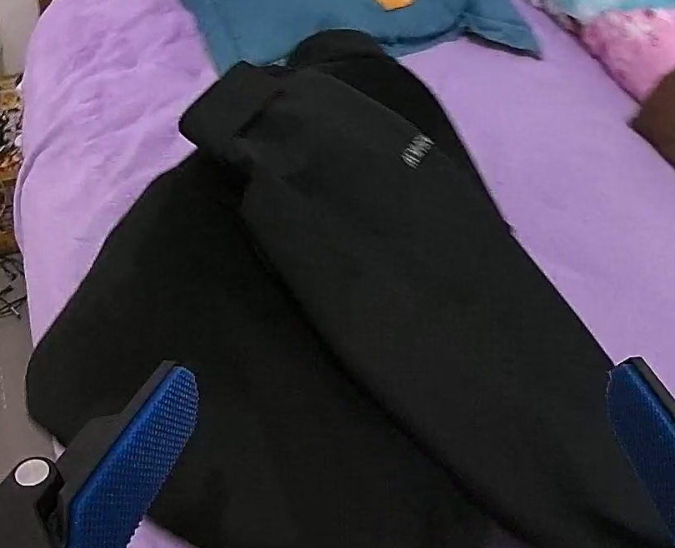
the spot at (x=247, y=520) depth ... 22.7 cm.
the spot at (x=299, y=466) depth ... 25.0 cm.
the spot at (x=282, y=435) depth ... 25.4 cm.
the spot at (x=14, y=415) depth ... 80.4 cm.
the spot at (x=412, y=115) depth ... 39.6 cm.
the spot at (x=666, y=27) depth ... 80.7 cm.
